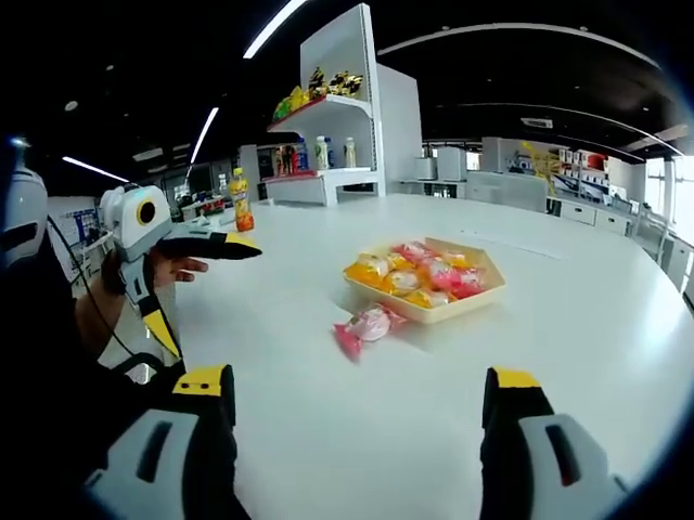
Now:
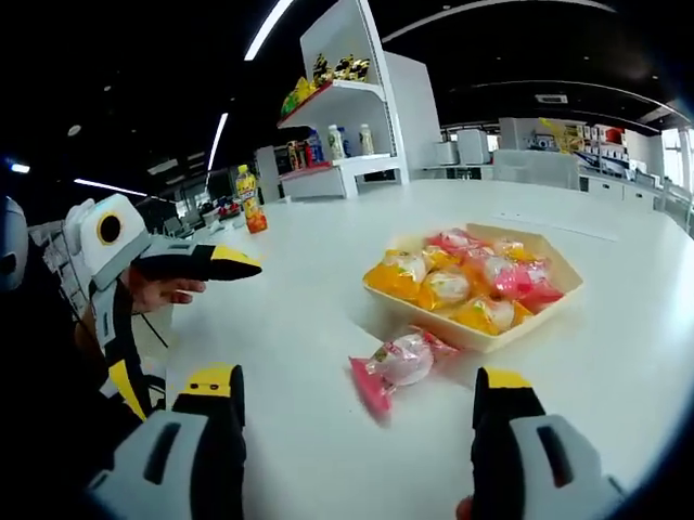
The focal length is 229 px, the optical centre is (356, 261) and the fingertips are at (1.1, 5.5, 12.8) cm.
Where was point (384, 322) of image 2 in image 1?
[357, 303]
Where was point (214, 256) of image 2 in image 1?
[227, 240]
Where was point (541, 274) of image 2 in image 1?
[473, 277]
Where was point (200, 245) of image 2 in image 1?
[214, 232]
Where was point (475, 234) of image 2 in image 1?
[430, 246]
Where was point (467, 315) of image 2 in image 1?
[414, 298]
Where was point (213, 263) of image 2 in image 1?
[226, 246]
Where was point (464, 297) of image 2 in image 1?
[414, 289]
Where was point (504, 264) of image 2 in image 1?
[442, 268]
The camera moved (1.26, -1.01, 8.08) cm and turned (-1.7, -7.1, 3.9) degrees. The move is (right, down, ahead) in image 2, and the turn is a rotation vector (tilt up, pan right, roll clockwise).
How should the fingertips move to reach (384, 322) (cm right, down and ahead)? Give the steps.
Match in image 1: (357, 303)
Lens distortion: small
Without the rotation = (357, 303) rotated by (1.7, 7.1, -3.9) degrees = (388, 295)
Shift in y = 295 − 322 = -27 px
Pixels from centre = 295 − 261 = 34 px
Depth = (focal length × move down − pixels from centre × move ahead) ÷ shift = (229 × (-1.01) − 34 × 8.08) ÷ (-27) = (-231.29 − 274.72) ÷ (-27) = -506.01 ÷ (-27) = 18.7 cm
Right of the camera ≈ 2.4 cm
Down from the camera ≈ 5.2 cm
From the fingertips = (right, down, depth) − fingertips = (2.4, 5.2, 18.7) − (1.1, 5.5, 12.8) = (1.3, -0.3, 5.9) cm
Between the fingers? no
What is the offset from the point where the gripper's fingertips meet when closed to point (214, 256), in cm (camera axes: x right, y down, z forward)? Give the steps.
Match in image 1: (227, 240)
Lens distortion: too large to triangulate
Estimated depth ≈ 17.1 cm
Right of the camera ≈ -12.4 cm
Down from the camera ≈ -0.4 cm
From the fingertips = (right, down, depth) − fingertips = (-12.4, -0.4, 17.1) − (1.1, 5.5, 12.8) = (-13.5, -5.9, 4.3) cm
Between the fingers? no
